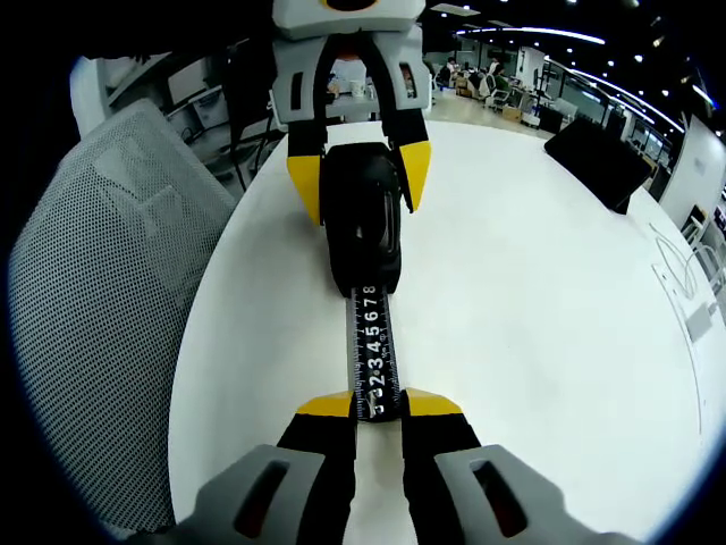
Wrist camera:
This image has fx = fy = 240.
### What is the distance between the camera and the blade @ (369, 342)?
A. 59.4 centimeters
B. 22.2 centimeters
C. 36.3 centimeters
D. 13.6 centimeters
D

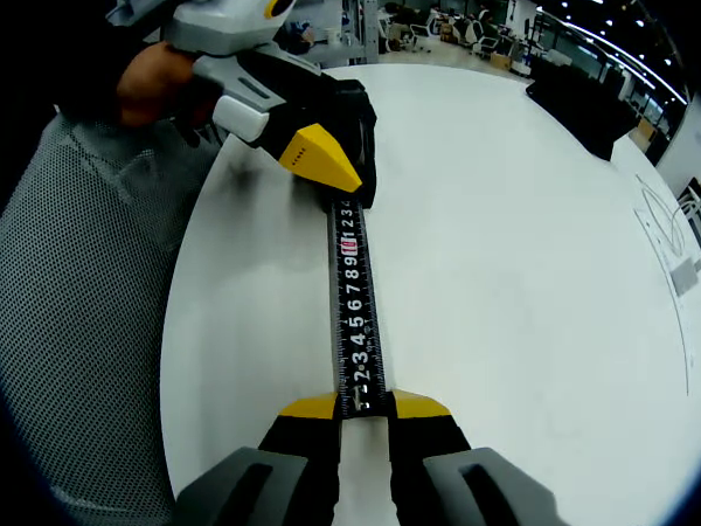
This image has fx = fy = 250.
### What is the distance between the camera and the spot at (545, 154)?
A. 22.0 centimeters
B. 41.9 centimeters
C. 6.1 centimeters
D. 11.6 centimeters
A

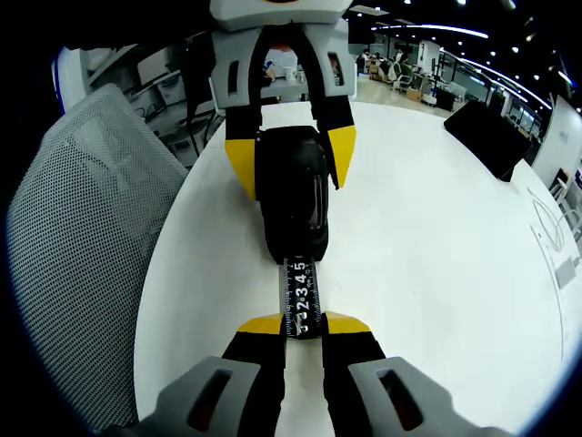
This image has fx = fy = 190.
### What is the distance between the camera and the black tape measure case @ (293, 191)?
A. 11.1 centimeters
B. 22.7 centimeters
A

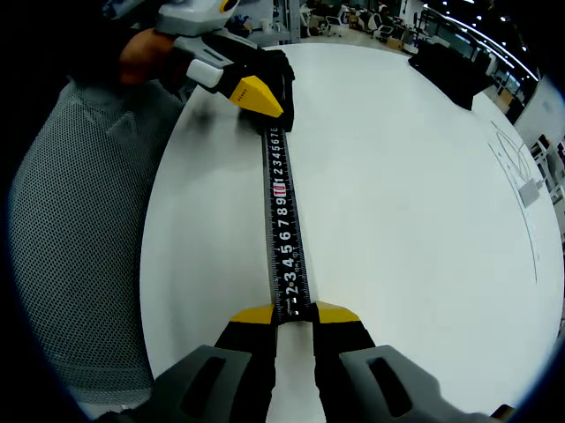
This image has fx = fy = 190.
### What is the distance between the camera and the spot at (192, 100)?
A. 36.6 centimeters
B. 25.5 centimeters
B

